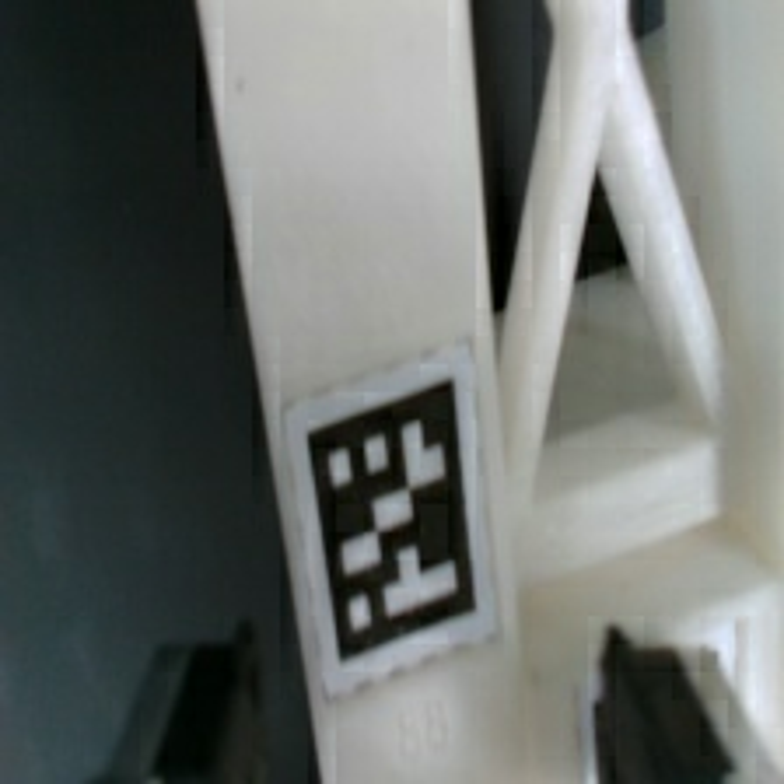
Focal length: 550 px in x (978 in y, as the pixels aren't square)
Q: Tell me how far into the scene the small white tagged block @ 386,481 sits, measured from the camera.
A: 75 mm
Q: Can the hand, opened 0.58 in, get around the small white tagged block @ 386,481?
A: no
